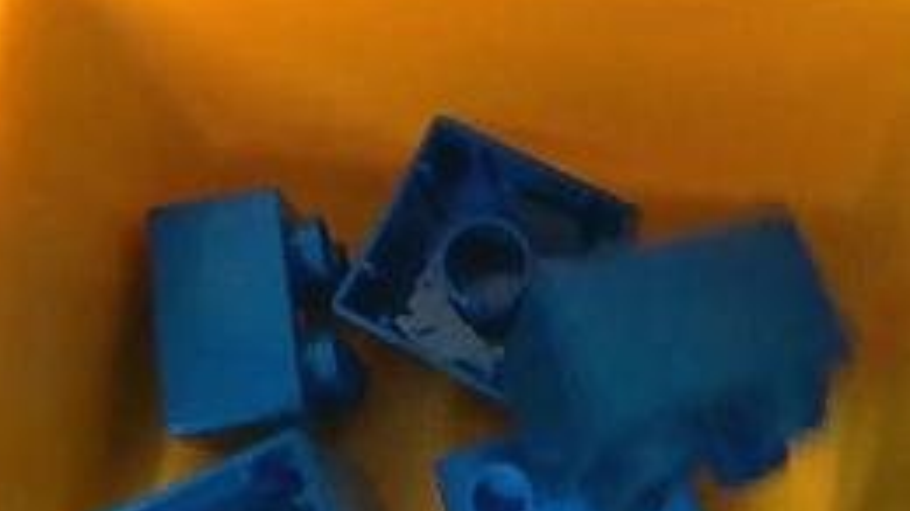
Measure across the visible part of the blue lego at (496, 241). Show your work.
Physical size ≈ 3.1 cm
Opposite edges: (431, 361), (540, 162)
Size in the image = √((540 - 431)² + (361 - 162)²) = 227 px
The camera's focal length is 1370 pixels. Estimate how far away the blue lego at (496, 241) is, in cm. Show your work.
Distance from the camera = focal length · physical size / size in the image = 1370 · 3.1 / 227 = 18.7 cm
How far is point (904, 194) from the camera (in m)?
0.155
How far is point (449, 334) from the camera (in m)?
0.189
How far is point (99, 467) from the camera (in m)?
0.182
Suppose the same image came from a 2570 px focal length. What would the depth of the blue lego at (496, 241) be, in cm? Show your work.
Distance from the camera = focal length · physical size / size in the image = 2570 · 3.1 / 227 = 35.1 cm
